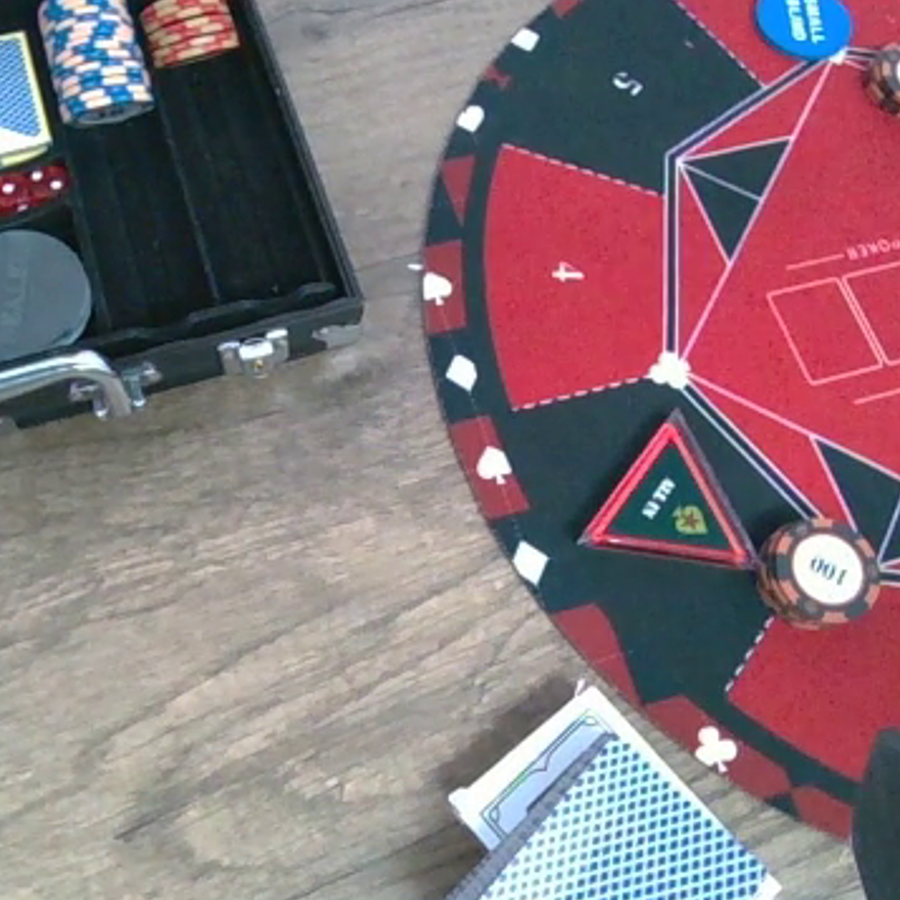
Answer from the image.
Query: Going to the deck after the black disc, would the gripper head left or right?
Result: Right.
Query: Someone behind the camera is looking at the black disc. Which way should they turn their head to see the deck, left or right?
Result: Right.
